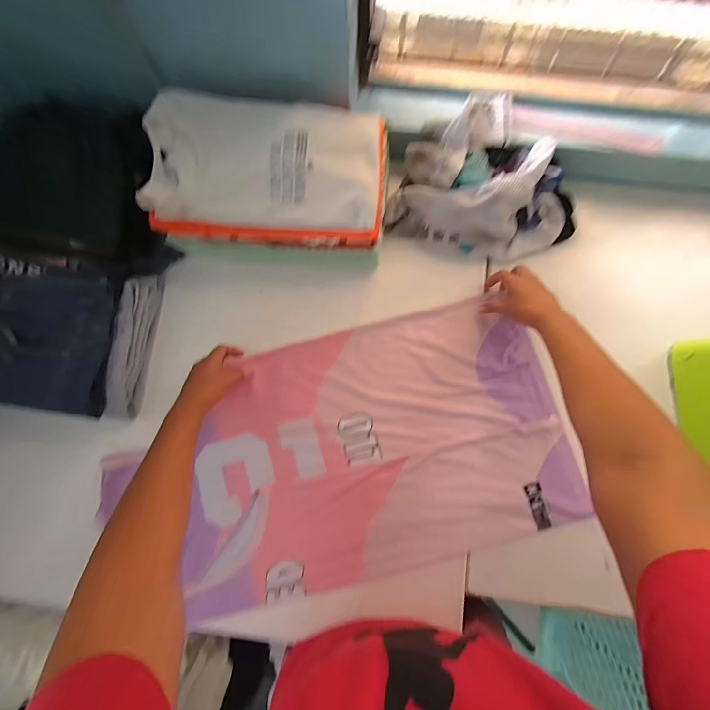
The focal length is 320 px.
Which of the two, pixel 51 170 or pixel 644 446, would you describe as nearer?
pixel 644 446

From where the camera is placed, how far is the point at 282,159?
1.399 ft

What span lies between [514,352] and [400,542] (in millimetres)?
343

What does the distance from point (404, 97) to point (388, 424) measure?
1.827 ft

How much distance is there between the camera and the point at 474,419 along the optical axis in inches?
19.57

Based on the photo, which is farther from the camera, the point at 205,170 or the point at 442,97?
the point at 442,97

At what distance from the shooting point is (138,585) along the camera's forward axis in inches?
10.92

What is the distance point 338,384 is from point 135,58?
53.0cm

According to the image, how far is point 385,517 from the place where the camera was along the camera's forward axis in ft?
1.562

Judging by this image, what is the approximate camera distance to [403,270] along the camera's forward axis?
52.4 cm

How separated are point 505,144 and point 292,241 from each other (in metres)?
0.369

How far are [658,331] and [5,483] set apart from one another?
140.7 cm

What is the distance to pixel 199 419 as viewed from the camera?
0.399 m

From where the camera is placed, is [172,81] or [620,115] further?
[620,115]

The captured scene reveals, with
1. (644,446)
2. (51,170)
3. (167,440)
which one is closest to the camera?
(644,446)

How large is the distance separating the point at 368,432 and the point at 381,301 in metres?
0.215

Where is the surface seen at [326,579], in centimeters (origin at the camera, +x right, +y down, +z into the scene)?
(-4.3, 33.5, 47.1)

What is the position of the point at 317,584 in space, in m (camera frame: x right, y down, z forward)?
(-0.056, 0.341, 0.470)

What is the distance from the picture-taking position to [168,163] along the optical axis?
0.425 m

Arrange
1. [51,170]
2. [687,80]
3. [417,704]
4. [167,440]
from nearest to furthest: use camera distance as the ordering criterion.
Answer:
[417,704], [167,440], [51,170], [687,80]

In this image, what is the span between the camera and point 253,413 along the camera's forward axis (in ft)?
1.656

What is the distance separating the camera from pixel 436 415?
500 millimetres

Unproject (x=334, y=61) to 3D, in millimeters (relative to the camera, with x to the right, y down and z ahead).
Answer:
(-28, -393, 423)
